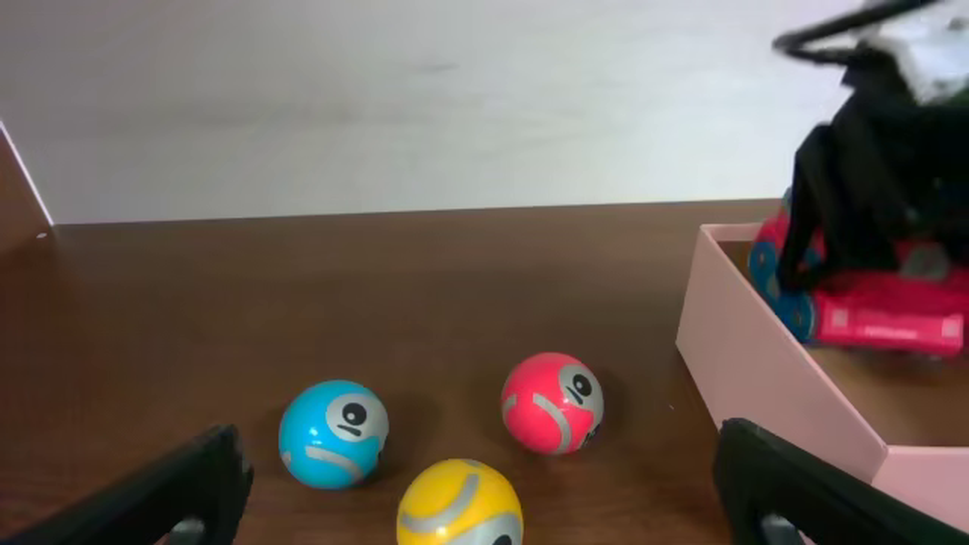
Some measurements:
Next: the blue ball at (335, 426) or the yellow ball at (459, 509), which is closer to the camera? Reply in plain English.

The yellow ball is closest.

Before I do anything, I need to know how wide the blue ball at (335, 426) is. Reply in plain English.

Looks like 2.1 inches.

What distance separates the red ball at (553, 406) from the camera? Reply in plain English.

Its depth is about 10.5 inches.

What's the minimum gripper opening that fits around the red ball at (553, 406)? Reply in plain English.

2.2 inches, roughly.

